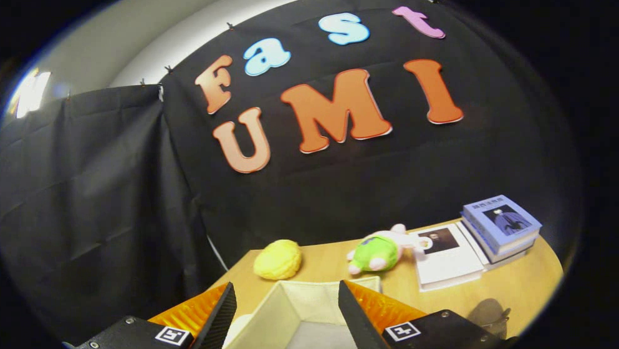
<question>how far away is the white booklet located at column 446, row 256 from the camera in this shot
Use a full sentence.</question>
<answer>Judging by eye, the white booklet located at column 446, row 256 is 37.6 cm from the camera.</answer>
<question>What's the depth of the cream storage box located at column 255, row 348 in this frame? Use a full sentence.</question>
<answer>Along the camera's viewing axis, the cream storage box located at column 255, row 348 is 19.7 cm out.</answer>
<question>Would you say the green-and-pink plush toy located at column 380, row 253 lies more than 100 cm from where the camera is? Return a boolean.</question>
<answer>False</answer>
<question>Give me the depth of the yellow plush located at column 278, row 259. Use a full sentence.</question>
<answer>The distance between the camera and the yellow plush located at column 278, row 259 comes out to 54.8 cm.</answer>
